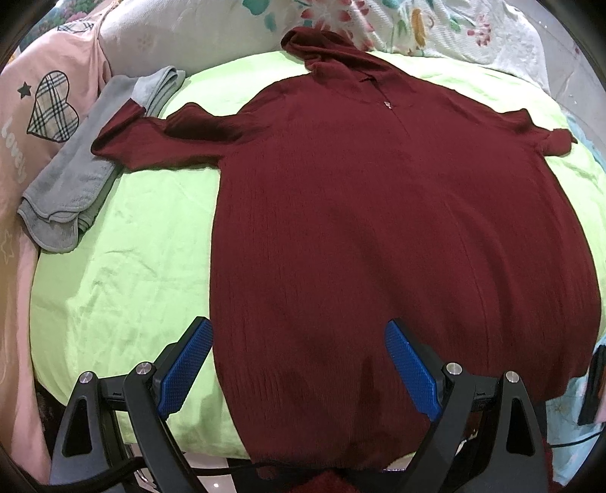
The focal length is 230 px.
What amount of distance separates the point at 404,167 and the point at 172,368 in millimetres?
260

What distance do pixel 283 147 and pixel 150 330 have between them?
240 millimetres

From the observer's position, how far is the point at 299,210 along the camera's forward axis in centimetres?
21.1

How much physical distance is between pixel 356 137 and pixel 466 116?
207 mm

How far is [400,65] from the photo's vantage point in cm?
33.2

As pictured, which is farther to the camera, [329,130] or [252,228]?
[329,130]

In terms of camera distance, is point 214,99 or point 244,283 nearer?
point 244,283

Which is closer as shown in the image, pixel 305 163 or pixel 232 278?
pixel 232 278

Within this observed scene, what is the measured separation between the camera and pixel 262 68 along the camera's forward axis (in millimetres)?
365

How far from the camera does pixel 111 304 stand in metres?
0.193

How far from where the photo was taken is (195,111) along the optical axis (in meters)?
0.273

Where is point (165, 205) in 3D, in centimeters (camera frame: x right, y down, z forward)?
(-16.2, -6.1, 24.8)

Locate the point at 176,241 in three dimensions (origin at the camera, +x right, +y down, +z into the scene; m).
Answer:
(-0.125, -0.015, 0.219)

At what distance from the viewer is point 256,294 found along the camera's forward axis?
18.0 centimetres

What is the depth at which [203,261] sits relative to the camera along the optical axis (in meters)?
0.203

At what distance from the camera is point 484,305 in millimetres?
146

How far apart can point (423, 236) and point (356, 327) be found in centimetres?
9.9

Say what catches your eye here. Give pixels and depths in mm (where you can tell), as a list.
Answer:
- folded grey garment (87, 170)
- plaid heart (49, 102)
- dark red knitted hooded sweater (378, 227): 193 mm
- lime green bed sheet (113, 273): 211 mm
